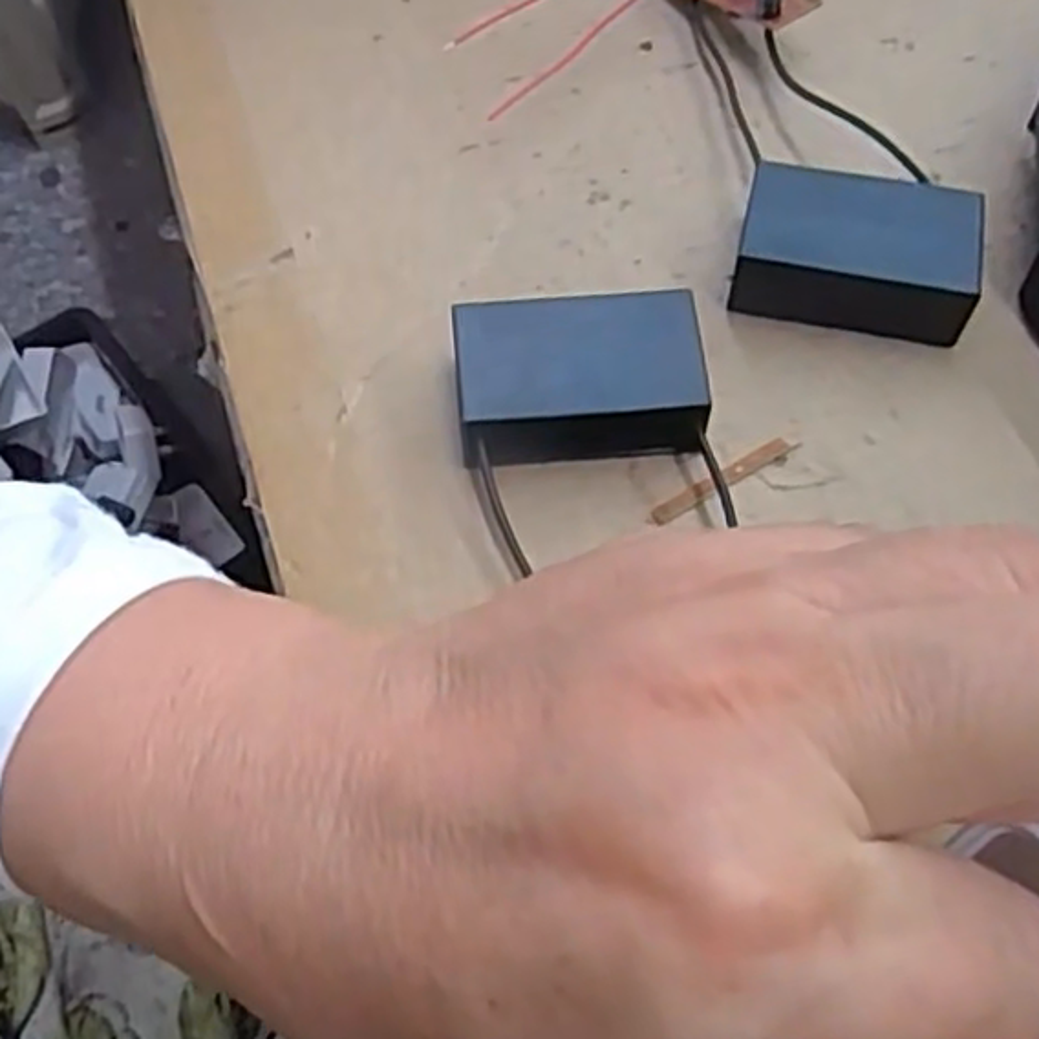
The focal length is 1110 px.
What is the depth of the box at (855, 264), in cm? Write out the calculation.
Opposite edges: (740, 234), (982, 274)
Actual size ≈ 5.2 cm
Size in the image = sqrt((982 - 740)^2 + (274 - 234)^2) = 245 px
Distance from the camera = focal length * actual size / size in the image = 1110 * 5.2 / 245 = 23.6 cm
